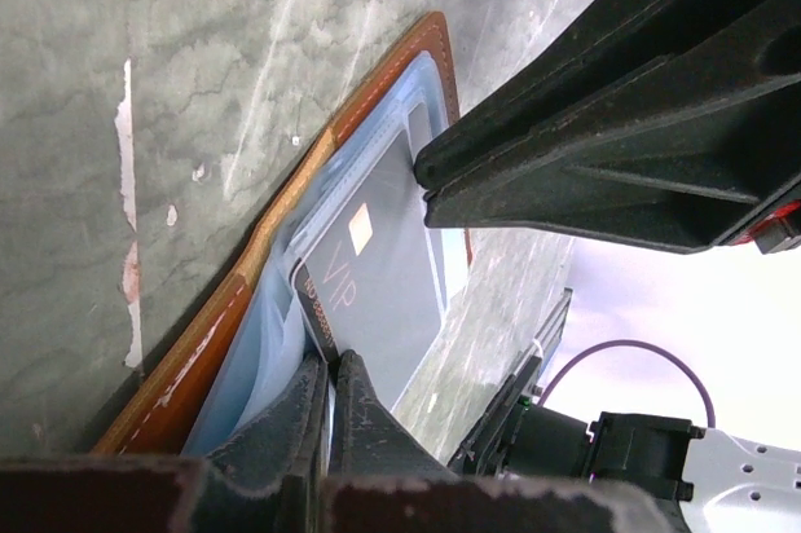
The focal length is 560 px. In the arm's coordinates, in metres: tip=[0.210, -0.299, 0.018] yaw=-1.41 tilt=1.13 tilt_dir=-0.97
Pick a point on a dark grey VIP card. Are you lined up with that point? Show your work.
Dark grey VIP card: pixel (364, 274)
Going straight down, the gripper lands at: (310, 353)
Error right in the picture ≈ 0.012 m
Error up in the picture ≈ 0.020 m
Picture right, in the arm's axes = (cos(yaw), sin(yaw)) = (cos(-1.41), sin(-1.41)) = (0.160, -0.987)
Picture up, in the arm's axes = (-sin(yaw), cos(yaw)) = (0.987, 0.160)
Move = error right × picture right + error up × picture up = 0.012 × (0.160, -0.987) + 0.020 × (0.987, 0.160) = (0.022, -0.009) m
New position = tip + move = (0.210, -0.299) + (0.022, -0.009) = (0.232, -0.308) m
Length of the move = √(0.022² + (-0.009)²) = 0.024 m
Lined up (within 0.02 m)? 0.024 ≥ 0.02, so no
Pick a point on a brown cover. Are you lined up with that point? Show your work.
Brown cover: pixel (150, 428)
Going straight down, the gripper lands at: (310, 353)
Error right in the picture ≈ -0.057 m
Error up in the picture ≈ 0.018 m, ignoring height (the point only appears below the landing spot because of the viewpoint)
Picture right, in the arm's axes = (cos(yaw), sin(yaw)) = (cos(-1.41), sin(-1.41)) = (0.160, -0.987)
Picture up, in the arm's axes = (-sin(yaw), cos(yaw)) = (0.987, 0.160)
Move = error right × picture right + error up × picture up = -0.057 × (0.160, -0.987) + 0.018 × (0.987, 0.160) = (0.009, 0.059) m
New position = tip + move = (0.210, -0.299) + (0.009, 0.059) = (0.219, -0.240) m
Length of the move = √(0.009² + 0.059²) = 0.060 m
Lined up (within 0.02 m)? 0.060 ≥ 0.02, so no
